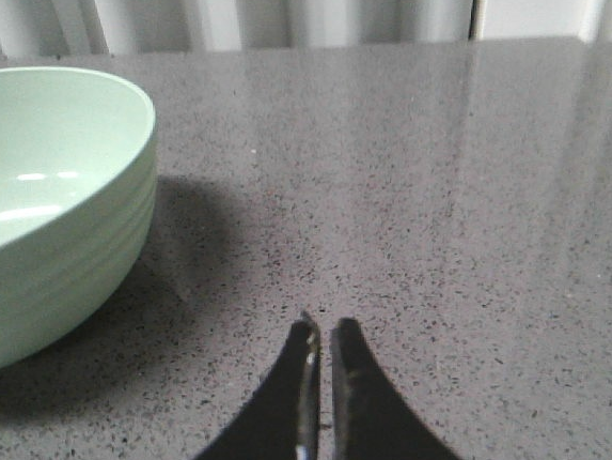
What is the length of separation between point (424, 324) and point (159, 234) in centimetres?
17.7

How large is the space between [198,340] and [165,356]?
0.057 feet

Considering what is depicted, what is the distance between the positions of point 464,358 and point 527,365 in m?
0.028

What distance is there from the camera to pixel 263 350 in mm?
262

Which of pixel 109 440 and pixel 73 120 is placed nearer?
pixel 109 440

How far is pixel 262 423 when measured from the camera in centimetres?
7.5

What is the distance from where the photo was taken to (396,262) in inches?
12.06

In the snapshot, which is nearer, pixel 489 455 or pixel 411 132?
pixel 489 455

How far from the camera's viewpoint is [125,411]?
240 millimetres

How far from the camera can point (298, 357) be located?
0.094 metres

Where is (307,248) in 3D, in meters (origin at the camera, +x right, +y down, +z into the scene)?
(0.001, 0.011, 0.322)

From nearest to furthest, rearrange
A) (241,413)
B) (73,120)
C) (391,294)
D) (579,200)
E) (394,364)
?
(241,413), (394,364), (391,294), (73,120), (579,200)

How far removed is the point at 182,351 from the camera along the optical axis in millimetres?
264

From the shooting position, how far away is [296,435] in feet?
0.236

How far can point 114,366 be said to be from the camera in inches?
10.20

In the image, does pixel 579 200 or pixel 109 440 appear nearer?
pixel 109 440

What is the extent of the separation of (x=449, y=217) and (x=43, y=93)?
263 millimetres

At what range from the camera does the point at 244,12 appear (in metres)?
0.602

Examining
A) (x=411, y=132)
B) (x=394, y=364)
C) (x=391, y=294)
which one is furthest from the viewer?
(x=411, y=132)

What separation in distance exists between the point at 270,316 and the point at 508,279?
13.3 centimetres

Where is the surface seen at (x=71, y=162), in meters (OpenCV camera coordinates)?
(-0.148, -0.043, 0.334)

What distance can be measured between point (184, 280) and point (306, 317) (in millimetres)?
77

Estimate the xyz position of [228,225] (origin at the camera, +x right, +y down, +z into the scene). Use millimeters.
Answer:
(-51, -3, 345)
